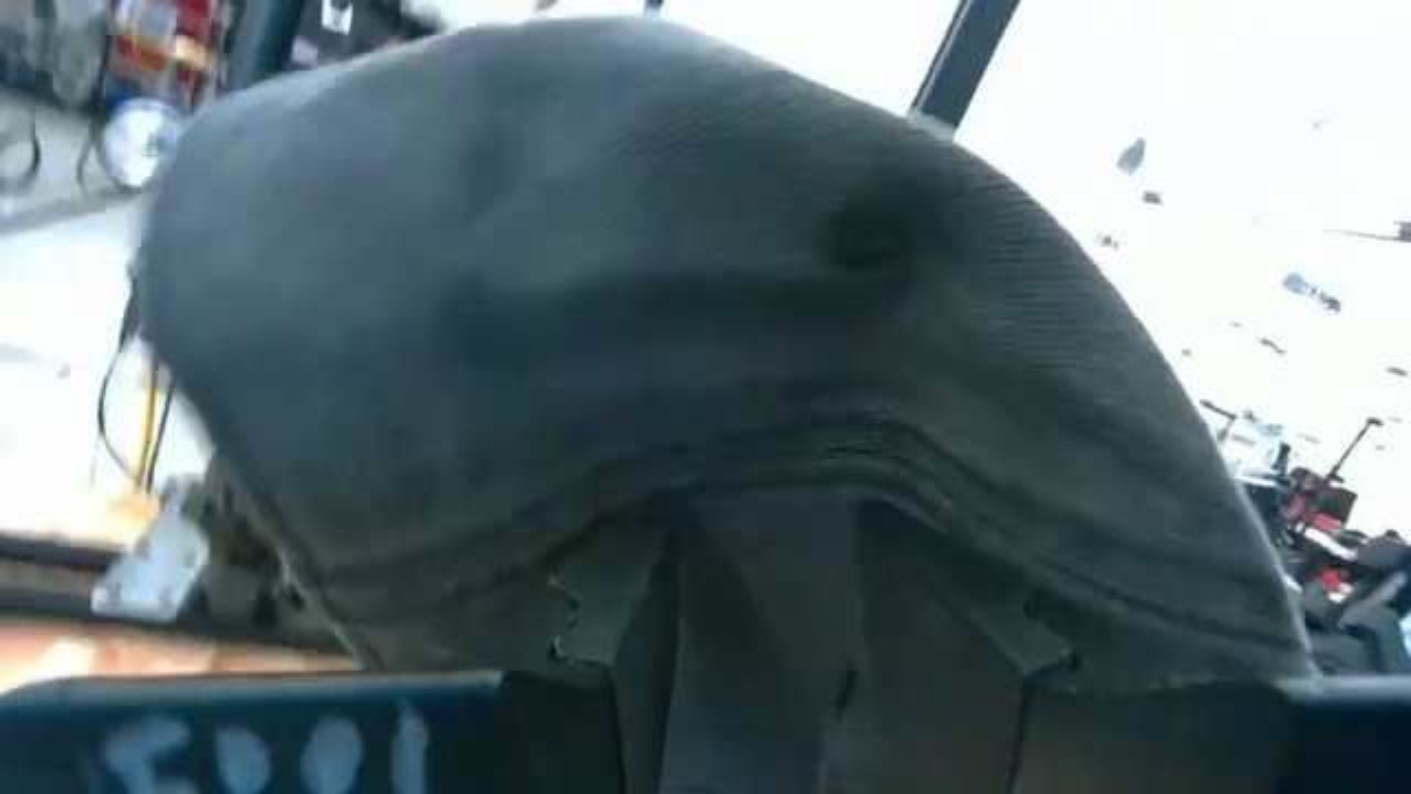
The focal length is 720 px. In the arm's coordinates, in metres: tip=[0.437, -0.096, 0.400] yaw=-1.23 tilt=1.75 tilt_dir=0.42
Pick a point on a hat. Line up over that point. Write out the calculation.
Hat: pixel (660, 351)
Where the gripper would land: (721, 649)
Offset right in the image ≈ -0.027 m
Offset up in the image ≈ -0.011 m (measured parallel to the ground, though from here the point appears above the landing spot)
Image right, in the arm's axes = (cos(yaw), sin(yaw)) = (cos(-1.23), sin(-1.23)) = (0.334, -0.942)
Image up, in the arm's axes = (-sin(yaw), cos(yaw)) = (0.942, 0.334)
Move = offset right * image right + offset up * image up = -0.027 * (0.334, -0.942) + (-0.011) * (0.942, 0.334) = (-0.019, 0.022) m
Target = tip + move = (0.437, -0.096) + (-0.019, 0.022) = (0.418, -0.074) m
Length of the move = sqrt((-0.019)^2 + 0.022^2) = 0.029 m
Lined up before moving (within 0.02 m)? 0.029 >= 0.02, so no
